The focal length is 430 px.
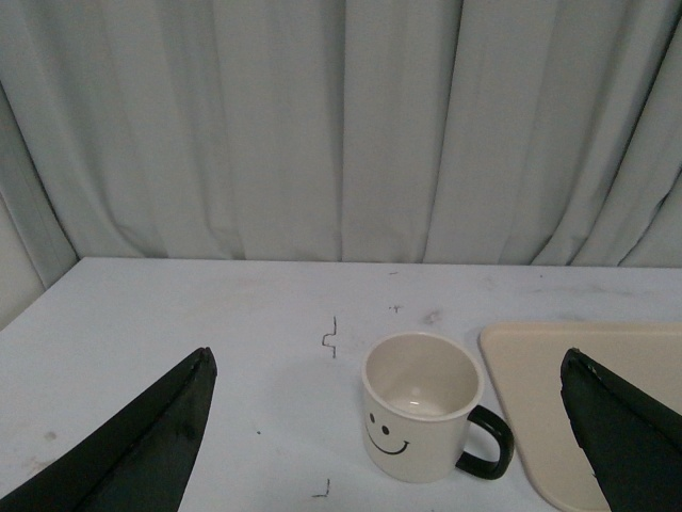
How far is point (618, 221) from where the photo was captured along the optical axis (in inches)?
22.28

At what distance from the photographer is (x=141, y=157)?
0.526 metres

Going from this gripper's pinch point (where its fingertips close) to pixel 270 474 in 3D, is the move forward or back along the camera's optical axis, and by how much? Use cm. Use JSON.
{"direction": "forward", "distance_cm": 24.9}

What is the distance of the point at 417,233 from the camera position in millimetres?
592

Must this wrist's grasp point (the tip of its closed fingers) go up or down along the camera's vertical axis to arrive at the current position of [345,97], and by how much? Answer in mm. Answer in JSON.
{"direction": "up", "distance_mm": 207}

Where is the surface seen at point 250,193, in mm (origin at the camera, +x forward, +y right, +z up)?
(555, -117, 89)

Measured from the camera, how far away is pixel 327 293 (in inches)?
22.29

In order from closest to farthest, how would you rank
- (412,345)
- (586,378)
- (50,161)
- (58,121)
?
(586,378)
(412,345)
(58,121)
(50,161)

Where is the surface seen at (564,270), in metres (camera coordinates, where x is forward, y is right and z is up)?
(0.616, 0.326, -0.012)

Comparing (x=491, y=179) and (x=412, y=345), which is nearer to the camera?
(x=412, y=345)

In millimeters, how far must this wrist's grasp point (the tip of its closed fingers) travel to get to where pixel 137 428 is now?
53

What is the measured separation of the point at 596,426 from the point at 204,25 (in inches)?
20.02

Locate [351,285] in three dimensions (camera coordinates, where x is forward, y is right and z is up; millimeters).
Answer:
(583, 14, -32)

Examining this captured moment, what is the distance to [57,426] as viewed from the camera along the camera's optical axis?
1.283ft

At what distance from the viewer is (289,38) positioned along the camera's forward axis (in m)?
0.451

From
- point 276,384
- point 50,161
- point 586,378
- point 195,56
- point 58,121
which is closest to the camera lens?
point 586,378

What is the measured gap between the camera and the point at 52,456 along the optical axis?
1.195 feet

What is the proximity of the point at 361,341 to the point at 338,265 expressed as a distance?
0.544 feet

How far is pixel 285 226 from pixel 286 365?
0.688ft

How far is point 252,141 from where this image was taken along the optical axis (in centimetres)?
51.1

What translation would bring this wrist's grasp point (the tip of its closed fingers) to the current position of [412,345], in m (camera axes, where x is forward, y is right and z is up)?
(0.271, 0.054, -0.051)

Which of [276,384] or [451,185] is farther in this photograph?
[451,185]

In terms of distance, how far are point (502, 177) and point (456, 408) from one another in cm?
30.2

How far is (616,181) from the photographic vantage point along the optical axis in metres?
0.536

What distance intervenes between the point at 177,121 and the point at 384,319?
34.1 centimetres

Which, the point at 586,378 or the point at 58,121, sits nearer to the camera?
the point at 586,378

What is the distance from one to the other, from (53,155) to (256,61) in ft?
0.961
